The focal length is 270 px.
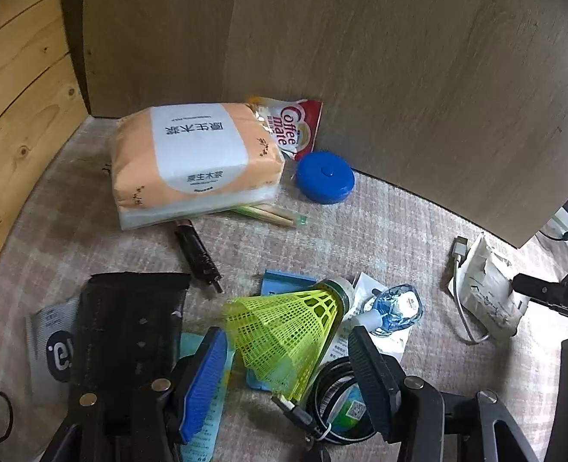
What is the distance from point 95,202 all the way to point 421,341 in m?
0.302

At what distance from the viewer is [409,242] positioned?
21.7 centimetres

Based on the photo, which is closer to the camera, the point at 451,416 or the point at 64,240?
the point at 451,416

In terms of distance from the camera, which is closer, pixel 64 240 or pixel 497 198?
pixel 64 240

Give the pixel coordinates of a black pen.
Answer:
(199, 252)

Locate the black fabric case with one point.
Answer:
(130, 328)

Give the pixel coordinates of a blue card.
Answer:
(289, 281)

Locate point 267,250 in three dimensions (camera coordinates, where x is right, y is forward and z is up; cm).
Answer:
(-1.2, 19.6, -1.4)

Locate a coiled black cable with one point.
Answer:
(336, 405)

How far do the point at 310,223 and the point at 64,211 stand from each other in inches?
8.89

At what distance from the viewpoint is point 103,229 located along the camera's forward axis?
18.5 cm

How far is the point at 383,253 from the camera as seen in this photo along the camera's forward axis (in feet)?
0.679

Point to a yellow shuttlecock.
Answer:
(289, 336)

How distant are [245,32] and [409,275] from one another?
0.773 ft

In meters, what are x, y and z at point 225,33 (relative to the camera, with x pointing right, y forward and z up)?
(-0.046, 0.163, 0.157)

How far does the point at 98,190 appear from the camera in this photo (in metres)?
0.202

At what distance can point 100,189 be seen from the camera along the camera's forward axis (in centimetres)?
20.3

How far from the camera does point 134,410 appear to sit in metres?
0.052

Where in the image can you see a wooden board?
[379,65]

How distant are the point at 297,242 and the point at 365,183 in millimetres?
95

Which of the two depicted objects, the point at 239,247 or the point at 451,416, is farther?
the point at 239,247

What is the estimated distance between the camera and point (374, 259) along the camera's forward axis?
0.665ft

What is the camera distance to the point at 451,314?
19.0cm
